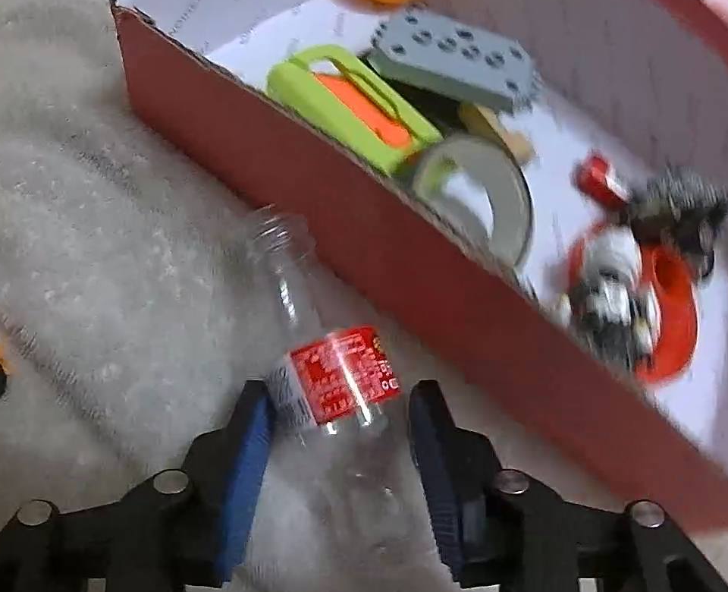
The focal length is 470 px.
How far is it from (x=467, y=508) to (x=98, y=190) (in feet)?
0.470

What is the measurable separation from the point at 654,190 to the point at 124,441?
0.200 meters

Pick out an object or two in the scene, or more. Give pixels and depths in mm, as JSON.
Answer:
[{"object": "red cardboard box", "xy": [312, 190], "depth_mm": 116}, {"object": "red label", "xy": [335, 386], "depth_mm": 103}]

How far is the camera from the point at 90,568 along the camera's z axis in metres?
0.060

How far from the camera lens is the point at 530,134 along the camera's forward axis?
190 mm

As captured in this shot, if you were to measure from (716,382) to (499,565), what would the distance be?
168 millimetres

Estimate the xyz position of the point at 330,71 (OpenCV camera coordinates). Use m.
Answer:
(-0.012, -0.081, 0.155)

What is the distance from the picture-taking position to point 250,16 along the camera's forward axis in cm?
17.3

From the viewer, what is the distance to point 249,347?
131 millimetres

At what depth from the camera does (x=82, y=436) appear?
108 millimetres

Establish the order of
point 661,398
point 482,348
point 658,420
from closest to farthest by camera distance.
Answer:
1. point 658,420
2. point 482,348
3. point 661,398

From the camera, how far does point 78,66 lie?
15.1 centimetres

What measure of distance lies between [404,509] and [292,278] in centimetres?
7.1

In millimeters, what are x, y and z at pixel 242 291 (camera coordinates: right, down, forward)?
(-36, -1, 136)

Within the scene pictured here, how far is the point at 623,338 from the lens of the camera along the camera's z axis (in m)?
0.132

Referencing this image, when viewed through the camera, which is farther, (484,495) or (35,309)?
(35,309)

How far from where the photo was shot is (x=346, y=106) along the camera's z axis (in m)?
0.149

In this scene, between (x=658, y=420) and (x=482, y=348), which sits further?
(x=482, y=348)
